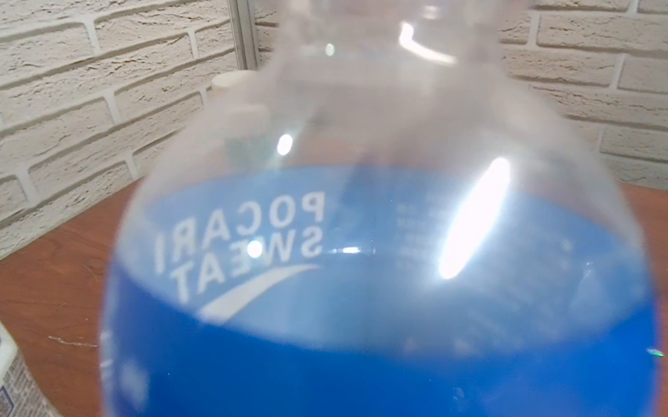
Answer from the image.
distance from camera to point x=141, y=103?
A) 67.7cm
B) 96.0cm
A) 67.7cm
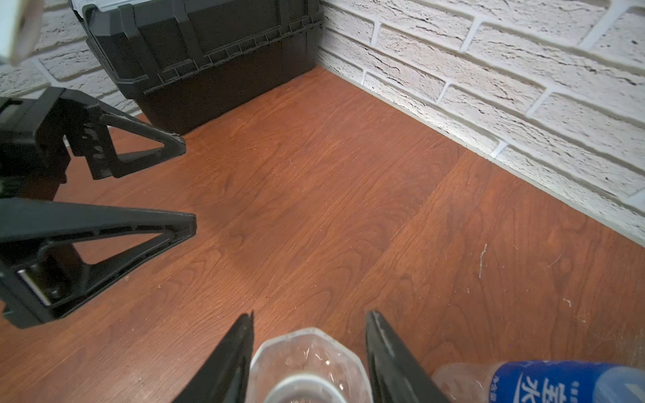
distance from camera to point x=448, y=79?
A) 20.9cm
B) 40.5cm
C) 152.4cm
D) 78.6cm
B) 40.5cm
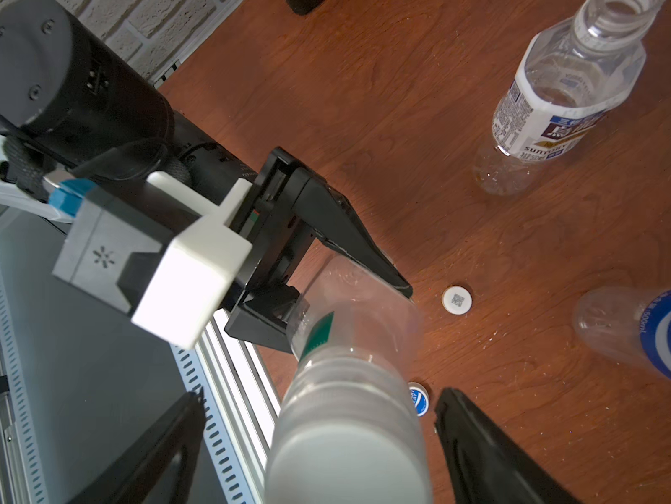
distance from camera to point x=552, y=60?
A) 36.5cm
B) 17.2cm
B) 17.2cm
